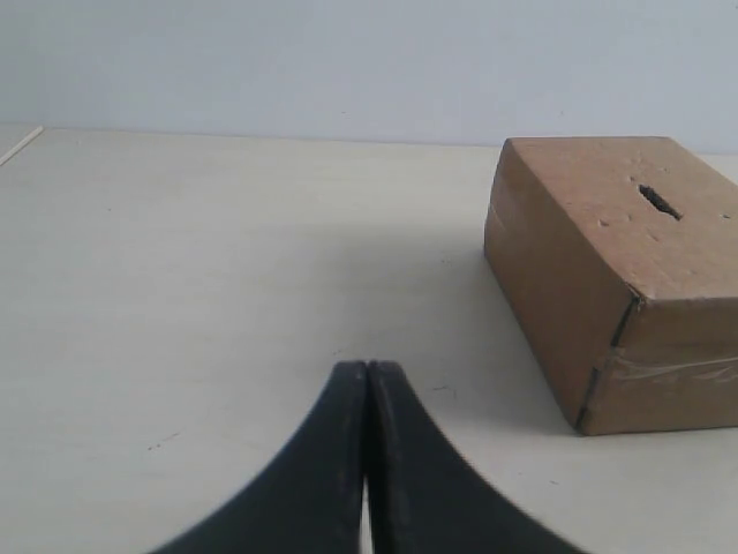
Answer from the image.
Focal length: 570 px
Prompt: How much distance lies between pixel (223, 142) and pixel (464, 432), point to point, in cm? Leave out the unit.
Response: 45.3

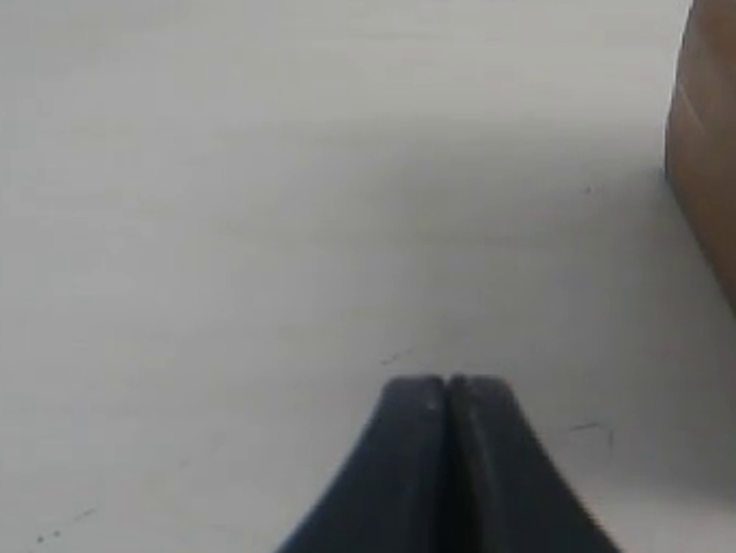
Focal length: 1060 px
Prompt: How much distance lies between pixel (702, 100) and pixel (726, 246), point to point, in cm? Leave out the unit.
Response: 6.1

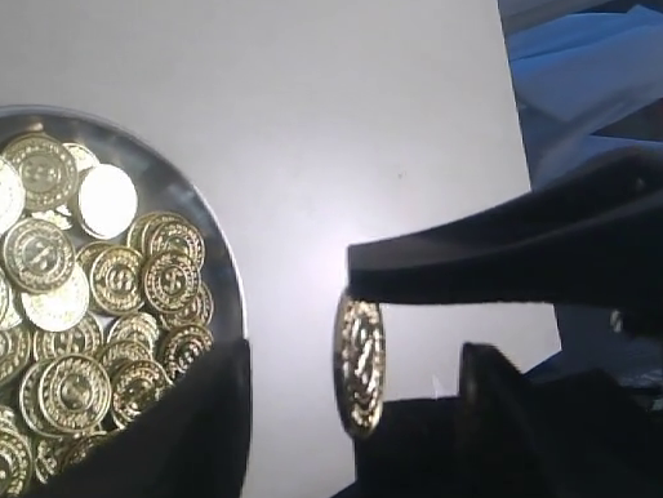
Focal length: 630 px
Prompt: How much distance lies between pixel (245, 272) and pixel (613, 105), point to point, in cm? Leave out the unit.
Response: 201.2

